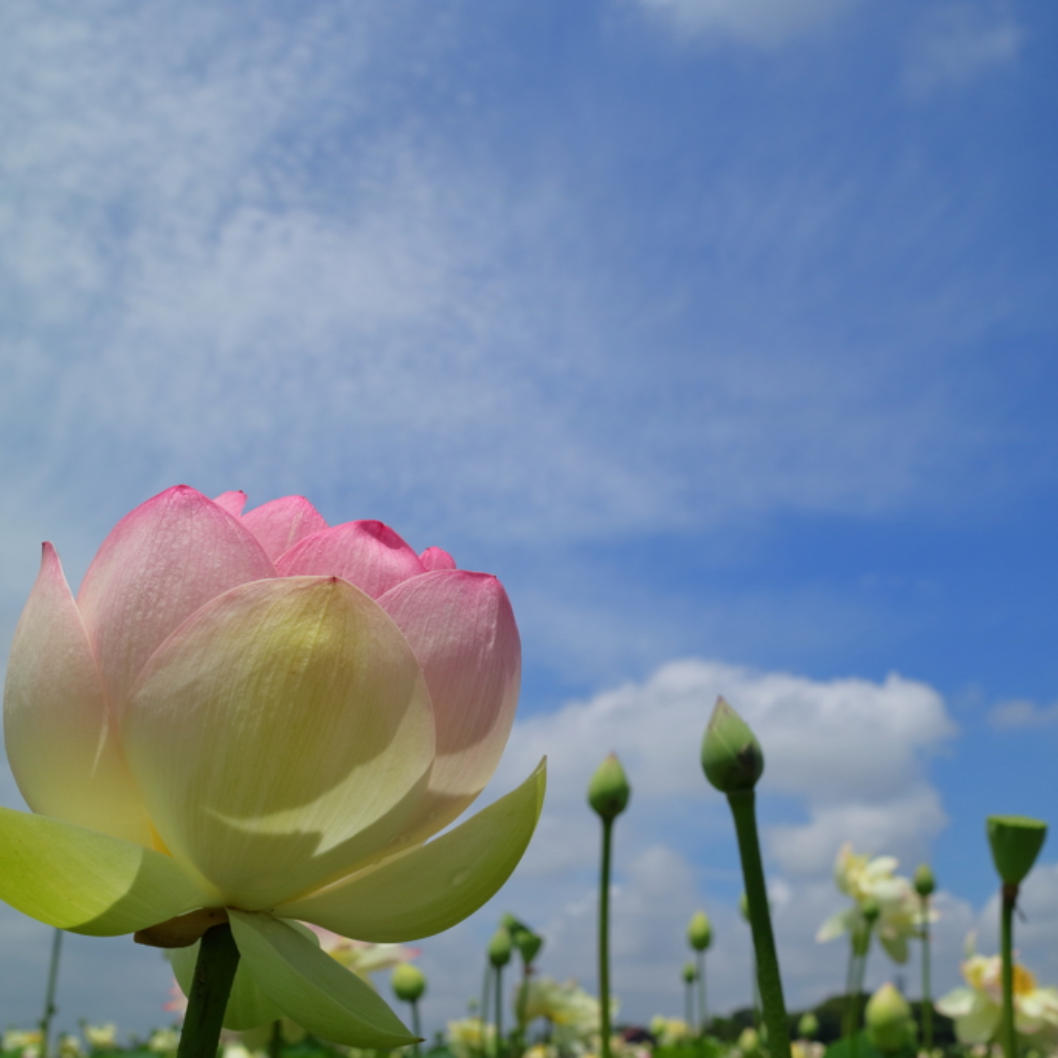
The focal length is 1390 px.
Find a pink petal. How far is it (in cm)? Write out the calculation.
Pixel: (65, 719)
Edges: (42, 546), (93, 830)
Apparent span = sqrt((93 - 42)**2 + (830 - 546)**2) = 289 px
Actual span ~ 9.5 cm
Depth = focal length * actual span / apparent span = 1390 * 9.5 / 289 = 45.7 cm
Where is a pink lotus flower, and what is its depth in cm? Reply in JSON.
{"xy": [258, 748], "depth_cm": 43.3}
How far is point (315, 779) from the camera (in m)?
0.439
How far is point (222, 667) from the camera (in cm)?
43.5
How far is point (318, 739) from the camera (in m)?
0.441
